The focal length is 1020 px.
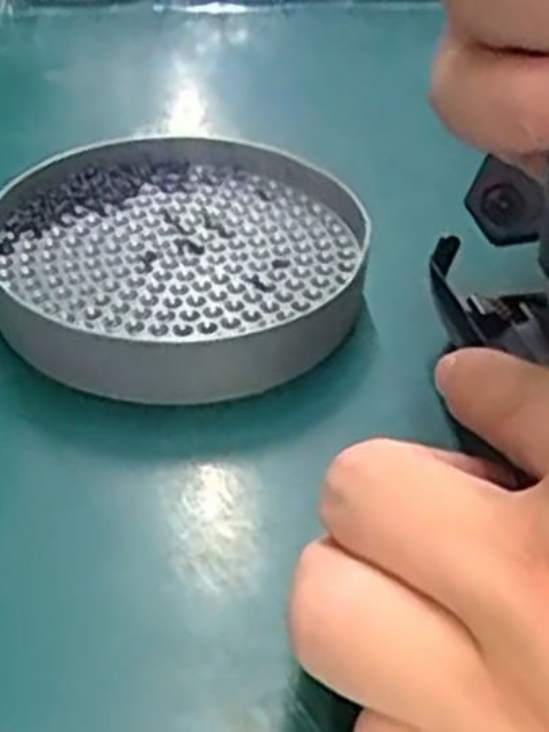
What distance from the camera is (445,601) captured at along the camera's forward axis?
0.176 metres

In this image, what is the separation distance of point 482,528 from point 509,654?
0.065 ft

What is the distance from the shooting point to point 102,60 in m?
0.479

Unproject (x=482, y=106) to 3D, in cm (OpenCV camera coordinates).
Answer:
(3.8, -4.8, 19.0)

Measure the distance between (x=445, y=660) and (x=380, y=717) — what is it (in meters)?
0.016

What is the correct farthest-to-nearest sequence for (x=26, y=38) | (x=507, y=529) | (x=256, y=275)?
(x=26, y=38)
(x=256, y=275)
(x=507, y=529)

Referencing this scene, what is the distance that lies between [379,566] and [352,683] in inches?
0.80

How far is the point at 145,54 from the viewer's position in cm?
48.3

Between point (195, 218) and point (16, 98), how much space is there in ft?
0.506

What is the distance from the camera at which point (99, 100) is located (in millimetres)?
439

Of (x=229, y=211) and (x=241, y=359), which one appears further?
(x=229, y=211)

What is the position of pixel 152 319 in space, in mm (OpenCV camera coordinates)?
(-34, -13, 281)

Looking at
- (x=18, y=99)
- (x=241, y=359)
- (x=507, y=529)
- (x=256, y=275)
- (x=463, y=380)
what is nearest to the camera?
(x=507, y=529)

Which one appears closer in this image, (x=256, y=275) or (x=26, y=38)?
(x=256, y=275)

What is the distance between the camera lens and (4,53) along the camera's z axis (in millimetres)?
463

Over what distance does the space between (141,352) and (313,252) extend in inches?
2.97

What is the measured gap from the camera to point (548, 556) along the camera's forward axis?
6.46 inches

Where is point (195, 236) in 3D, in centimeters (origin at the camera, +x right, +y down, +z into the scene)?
(-2.5, -4.0, 31.4)

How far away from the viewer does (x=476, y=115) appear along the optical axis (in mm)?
193

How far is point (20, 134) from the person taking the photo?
39.8 centimetres

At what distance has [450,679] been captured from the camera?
0.566 ft

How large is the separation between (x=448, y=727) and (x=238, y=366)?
0.114 metres

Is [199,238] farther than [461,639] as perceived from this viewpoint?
Yes
